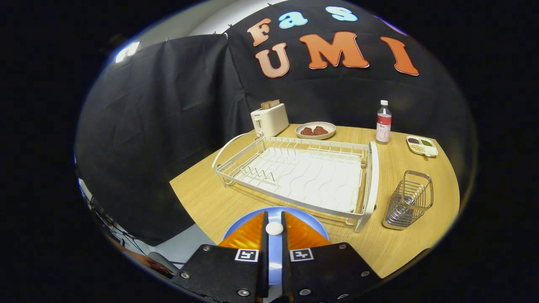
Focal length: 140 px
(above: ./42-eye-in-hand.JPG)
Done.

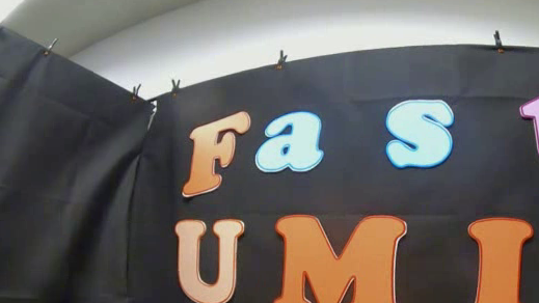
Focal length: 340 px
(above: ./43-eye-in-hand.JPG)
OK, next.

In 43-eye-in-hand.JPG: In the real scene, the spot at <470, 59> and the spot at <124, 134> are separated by 52.1 in, point to point.
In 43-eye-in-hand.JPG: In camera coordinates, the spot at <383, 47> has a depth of 43.1 in.
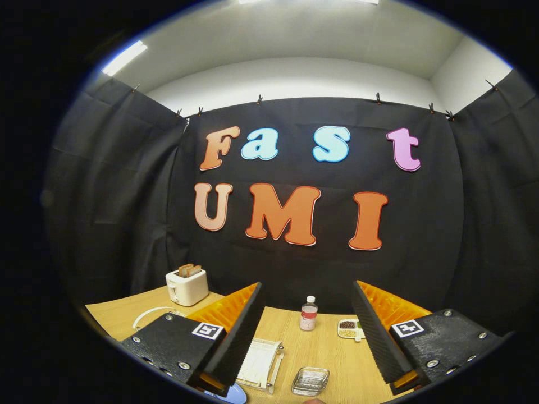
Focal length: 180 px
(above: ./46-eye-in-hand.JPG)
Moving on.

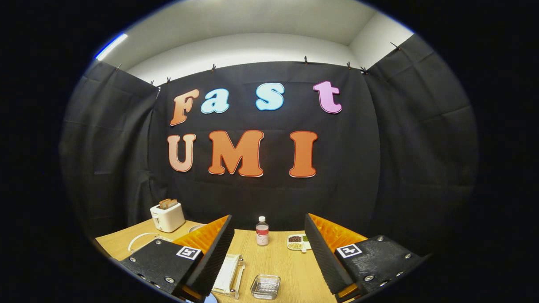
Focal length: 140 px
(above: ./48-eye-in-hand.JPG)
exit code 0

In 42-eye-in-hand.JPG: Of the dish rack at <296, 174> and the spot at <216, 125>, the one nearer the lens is the dish rack at <296, 174>.
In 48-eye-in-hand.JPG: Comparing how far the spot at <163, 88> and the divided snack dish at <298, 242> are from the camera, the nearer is the divided snack dish at <298, 242>.
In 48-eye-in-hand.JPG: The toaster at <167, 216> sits 21.1 in from the camera.
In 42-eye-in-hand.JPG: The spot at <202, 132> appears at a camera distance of 39.1 in.
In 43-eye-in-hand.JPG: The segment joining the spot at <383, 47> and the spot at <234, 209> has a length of 30.7 in.
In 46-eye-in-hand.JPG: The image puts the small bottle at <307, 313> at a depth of 20.0 in.
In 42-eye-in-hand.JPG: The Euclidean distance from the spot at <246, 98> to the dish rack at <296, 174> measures 39.1 in.
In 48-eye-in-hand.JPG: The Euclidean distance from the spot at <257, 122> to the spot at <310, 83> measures 18.3 in.
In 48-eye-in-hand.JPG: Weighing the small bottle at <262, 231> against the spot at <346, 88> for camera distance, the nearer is the small bottle at <262, 231>.
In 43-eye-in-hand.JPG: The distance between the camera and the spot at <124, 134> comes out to 55.0 in.
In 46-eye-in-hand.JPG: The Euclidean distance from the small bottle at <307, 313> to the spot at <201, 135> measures 52.4 in.
